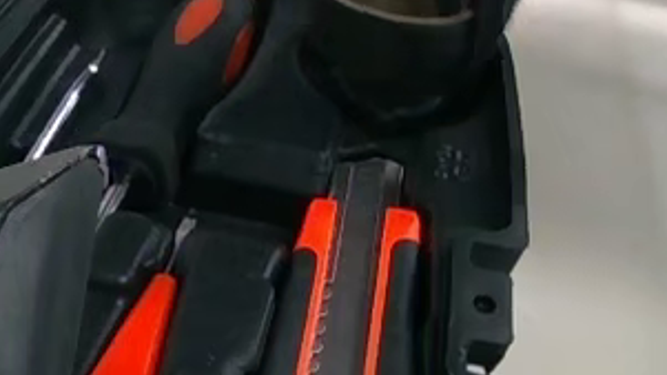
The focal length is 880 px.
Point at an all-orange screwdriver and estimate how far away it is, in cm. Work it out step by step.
Position in the image: (198, 58)
Opposite edges: (137, 81), (203, 118)
Span in pixels = sqrt((203 - 137)^2 + (118 - 81)^2) = 76 px
Actual span ≈ 2.0 cm
Distance from the camera = focal length * actual span / span in pixels = 880 * 2.0 / 76 = 23.2 cm
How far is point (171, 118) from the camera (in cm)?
22.4
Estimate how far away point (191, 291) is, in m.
0.19
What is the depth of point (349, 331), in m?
0.18
